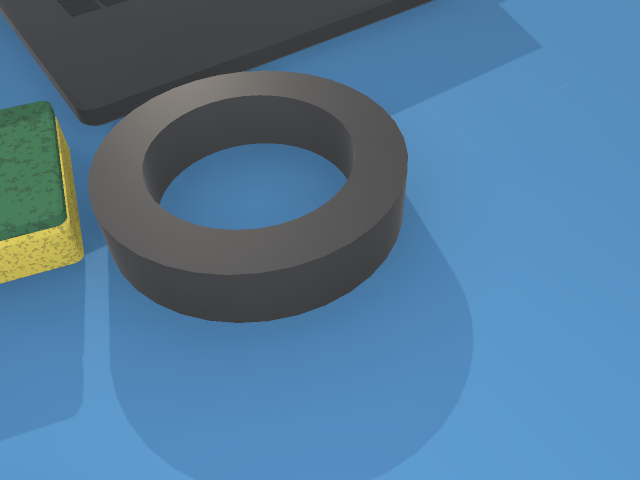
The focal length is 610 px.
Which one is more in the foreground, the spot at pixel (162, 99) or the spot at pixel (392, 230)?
The spot at pixel (392, 230).
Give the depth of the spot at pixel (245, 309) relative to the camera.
19 centimeters.
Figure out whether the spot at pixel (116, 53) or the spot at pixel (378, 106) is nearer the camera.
The spot at pixel (378, 106).
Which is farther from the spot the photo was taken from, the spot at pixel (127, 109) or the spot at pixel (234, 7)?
The spot at pixel (234, 7).
